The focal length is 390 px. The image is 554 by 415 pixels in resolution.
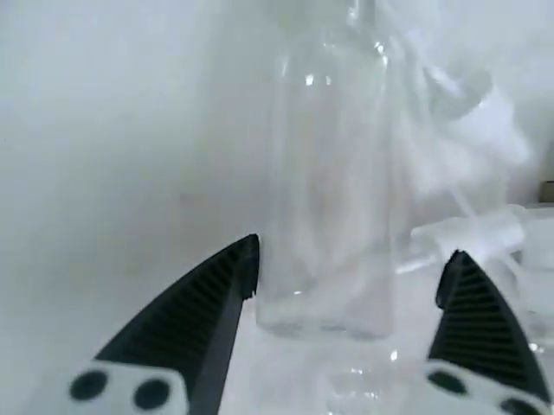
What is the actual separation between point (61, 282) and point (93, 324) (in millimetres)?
17

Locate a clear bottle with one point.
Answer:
(334, 173)

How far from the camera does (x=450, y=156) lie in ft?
0.564

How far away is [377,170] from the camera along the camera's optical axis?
0.533ft

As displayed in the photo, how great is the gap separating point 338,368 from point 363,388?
0.014m

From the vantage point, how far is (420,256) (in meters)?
0.165

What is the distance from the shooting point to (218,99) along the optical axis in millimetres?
146

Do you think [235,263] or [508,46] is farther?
[508,46]

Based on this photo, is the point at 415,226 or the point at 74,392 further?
the point at 415,226

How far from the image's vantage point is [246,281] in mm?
125

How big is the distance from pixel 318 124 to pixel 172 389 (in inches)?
4.44

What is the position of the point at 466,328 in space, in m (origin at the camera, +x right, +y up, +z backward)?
(0.043, -0.028, -0.093)

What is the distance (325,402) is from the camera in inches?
6.16

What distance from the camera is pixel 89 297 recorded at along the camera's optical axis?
13.2cm

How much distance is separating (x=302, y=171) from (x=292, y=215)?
0.060 ft

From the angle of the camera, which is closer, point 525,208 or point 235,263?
point 235,263

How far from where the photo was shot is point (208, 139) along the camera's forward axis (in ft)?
0.473

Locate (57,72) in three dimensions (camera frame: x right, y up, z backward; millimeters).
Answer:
(-76, 46, -132)
